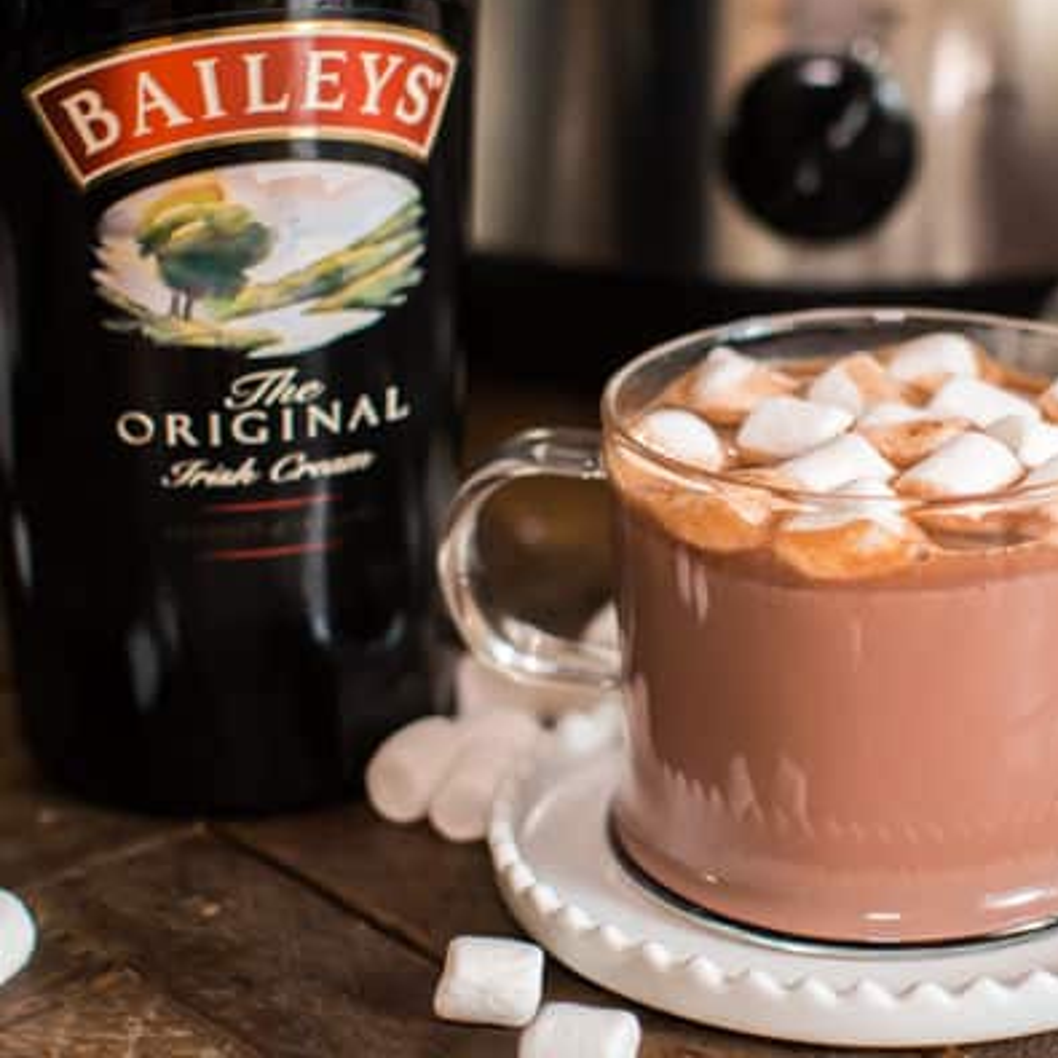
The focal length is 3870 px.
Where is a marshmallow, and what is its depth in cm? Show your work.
Location: (478, 772)
Edges: (443, 837), (512, 713)
Size in pixels = √((512 − 443)² + (837 − 713)²) = 142 px
Real size ≈ 2.4 cm
Depth = focal length × real size / size in pixels = 3870 × 2.4 / 142 = 65.4 cm
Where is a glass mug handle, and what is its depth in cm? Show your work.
Location: (470, 571)
Edges: (518, 435), (520, 681)
Size in pixels = √((520 − 518)² + (681 − 435)²) = 246 px
Real size ≈ 4.1 cm
Depth = focal length × real size / size in pixels = 3870 × 4.1 / 246 = 64.5 cm
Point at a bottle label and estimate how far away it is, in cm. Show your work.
Location: (266, 271)
Edges: (239, 30), (293, 555)
Size in pixels = √((293 − 239)² + (555 − 30)²) = 528 px
Real size ≈ 8.5 cm
Depth = focal length × real size / size in pixels = 3870 × 8.5 / 528 = 62.3 cm
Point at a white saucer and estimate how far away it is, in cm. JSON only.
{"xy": [893, 981], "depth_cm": 59.6}
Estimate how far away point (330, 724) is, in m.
0.66
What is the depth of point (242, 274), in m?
0.61
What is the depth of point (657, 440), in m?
0.61
